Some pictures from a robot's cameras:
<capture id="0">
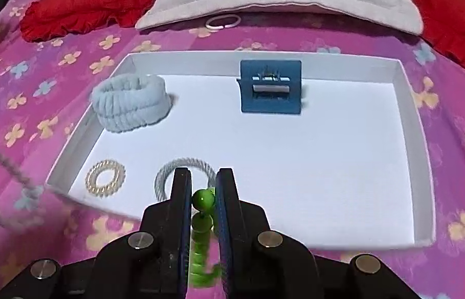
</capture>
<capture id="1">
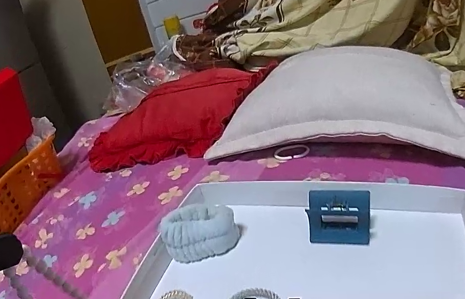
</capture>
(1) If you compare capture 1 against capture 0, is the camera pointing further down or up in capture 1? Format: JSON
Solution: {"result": "up"}
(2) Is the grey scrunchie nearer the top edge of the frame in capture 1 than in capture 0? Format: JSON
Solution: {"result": "no"}
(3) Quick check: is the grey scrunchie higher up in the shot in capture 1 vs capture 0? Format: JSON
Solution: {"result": "no"}
